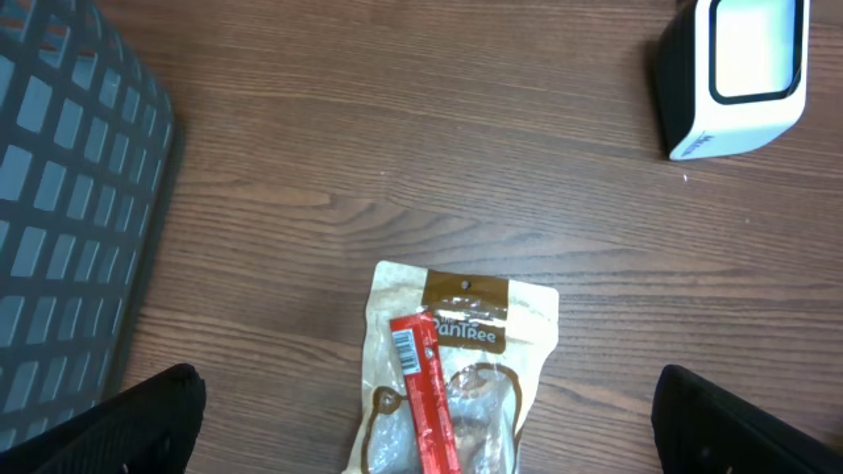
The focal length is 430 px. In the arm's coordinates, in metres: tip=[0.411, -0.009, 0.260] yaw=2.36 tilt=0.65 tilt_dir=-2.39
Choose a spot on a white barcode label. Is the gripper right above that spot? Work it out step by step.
White barcode label: pixel (402, 336)
Where the gripper would land: (411, 343)
Error right in the picture ≈ -0.006 m
Error up in the picture ≈ 0.005 m
Picture right, in the arm's axes = (cos(yaw), sin(yaw)) = (cos(2.36), sin(2.36)) = (-0.710, 0.704)
Picture up, in the arm's axes = (-sin(yaw), cos(yaw)) = (-0.704, -0.710)
Move = error right · picture right + error up · picture up = -0.006 · (-0.710, 0.704) + 0.005 · (-0.704, -0.710) = (0.001, -0.008) m
New position = tip + move = (0.411, -0.009) + (0.001, -0.008) = (0.412, -0.017) m
Distance to move = √(0.001² + (-0.008)²) = 0.008 m
Lined up (within 0.02 m)? 0.008 < 0.02, so yes
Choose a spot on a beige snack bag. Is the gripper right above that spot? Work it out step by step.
Beige snack bag: pixel (495, 314)
Where the gripper would land: (411, 343)
Error right in the picture ≈ 0.068 m
Error up in the picture ≈ 0.022 m
Picture right, in the arm's axes = (cos(yaw), sin(yaw)) = (cos(2.36), sin(2.36)) = (-0.710, 0.704)
Picture up, in the arm's axes = (-sin(yaw), cos(yaw)) = (-0.704, -0.710)
Move = error right · picture right + error up · picture up = 0.068 · (-0.710, 0.704) + 0.022 · (-0.704, -0.710) = (-0.064, 0.032) m
New position = tip + move = (0.411, -0.009) + (-0.064, 0.032) = (0.347, 0.023) m
Distance to move = √((-0.064)² + 0.032²) = 0.072 m
Lined up (within 0.02 m)? 0.072 ≥ 0.02, so no
